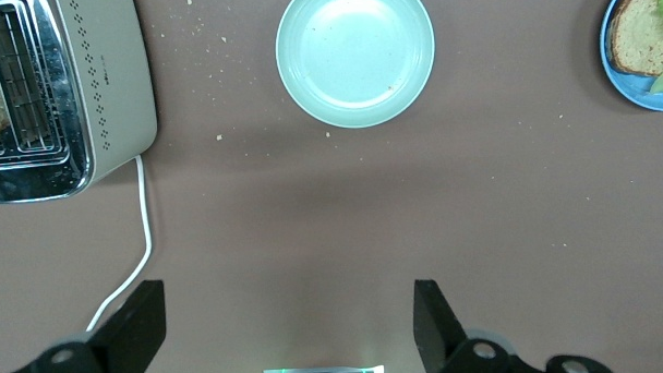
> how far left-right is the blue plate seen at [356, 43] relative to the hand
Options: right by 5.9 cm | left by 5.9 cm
right by 5.9 cm
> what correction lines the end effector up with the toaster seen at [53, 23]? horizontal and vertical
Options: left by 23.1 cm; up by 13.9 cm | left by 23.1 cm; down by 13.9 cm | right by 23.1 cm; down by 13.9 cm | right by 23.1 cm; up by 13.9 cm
left by 23.1 cm; up by 13.9 cm
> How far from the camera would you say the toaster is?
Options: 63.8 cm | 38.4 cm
38.4 cm
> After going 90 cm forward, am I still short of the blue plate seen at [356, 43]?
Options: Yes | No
No
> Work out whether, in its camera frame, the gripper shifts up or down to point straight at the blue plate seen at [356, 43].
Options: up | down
up
